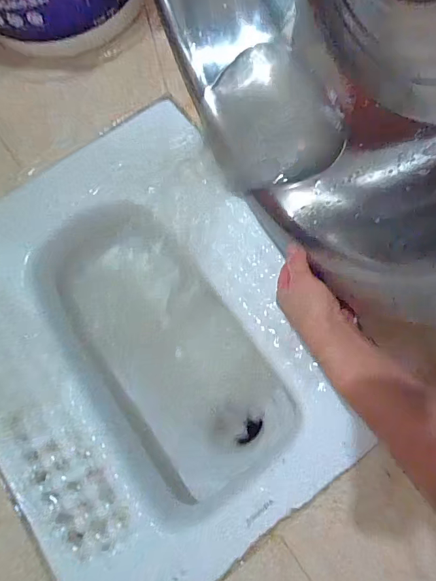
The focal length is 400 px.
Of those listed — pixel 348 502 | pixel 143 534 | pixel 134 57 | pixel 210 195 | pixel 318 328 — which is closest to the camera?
pixel 318 328

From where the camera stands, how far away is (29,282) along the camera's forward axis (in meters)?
0.562

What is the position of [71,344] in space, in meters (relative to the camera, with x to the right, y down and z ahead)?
(-0.171, 0.061, 0.562)

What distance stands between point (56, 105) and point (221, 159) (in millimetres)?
278

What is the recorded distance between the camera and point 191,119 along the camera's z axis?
56.1cm

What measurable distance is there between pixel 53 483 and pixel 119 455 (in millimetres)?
71

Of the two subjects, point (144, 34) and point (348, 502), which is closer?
point (348, 502)

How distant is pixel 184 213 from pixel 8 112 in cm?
29.9

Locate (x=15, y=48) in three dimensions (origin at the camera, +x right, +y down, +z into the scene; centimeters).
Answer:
(-27.2, -34.9, 60.7)

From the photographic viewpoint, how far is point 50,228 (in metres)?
0.568

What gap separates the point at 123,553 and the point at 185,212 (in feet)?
1.264

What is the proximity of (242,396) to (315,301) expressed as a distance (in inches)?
11.16

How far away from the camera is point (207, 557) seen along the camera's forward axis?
44.9 centimetres

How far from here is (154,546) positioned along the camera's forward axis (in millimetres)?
465

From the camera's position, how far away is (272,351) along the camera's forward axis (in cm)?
48.7

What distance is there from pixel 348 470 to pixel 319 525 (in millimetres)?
61

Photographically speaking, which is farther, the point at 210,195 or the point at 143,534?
the point at 210,195

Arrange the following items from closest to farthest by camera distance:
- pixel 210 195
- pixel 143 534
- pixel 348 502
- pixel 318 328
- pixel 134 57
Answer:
pixel 318 328 → pixel 348 502 → pixel 143 534 → pixel 210 195 → pixel 134 57

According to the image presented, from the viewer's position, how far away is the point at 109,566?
1.541 feet

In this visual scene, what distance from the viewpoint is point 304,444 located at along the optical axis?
44.8cm

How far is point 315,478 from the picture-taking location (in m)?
0.434

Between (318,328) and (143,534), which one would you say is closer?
(318,328)

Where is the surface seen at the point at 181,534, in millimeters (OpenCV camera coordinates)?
(-27, 251, 460)
